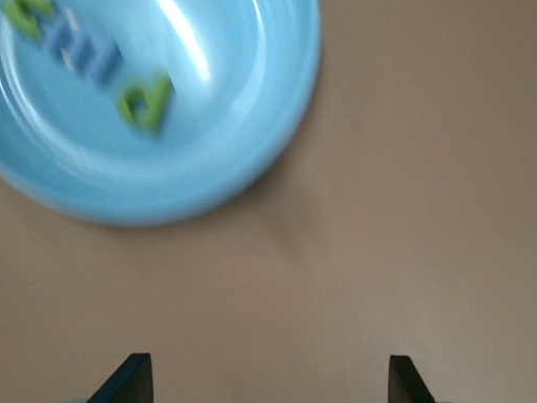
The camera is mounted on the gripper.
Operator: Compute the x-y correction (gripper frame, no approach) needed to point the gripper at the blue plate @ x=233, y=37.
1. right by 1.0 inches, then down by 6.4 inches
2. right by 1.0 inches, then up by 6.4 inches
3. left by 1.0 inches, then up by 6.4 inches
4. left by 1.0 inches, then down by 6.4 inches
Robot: 3
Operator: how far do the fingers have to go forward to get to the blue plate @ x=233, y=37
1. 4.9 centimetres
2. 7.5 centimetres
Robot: 2
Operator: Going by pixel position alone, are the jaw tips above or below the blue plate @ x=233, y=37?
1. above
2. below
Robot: 2
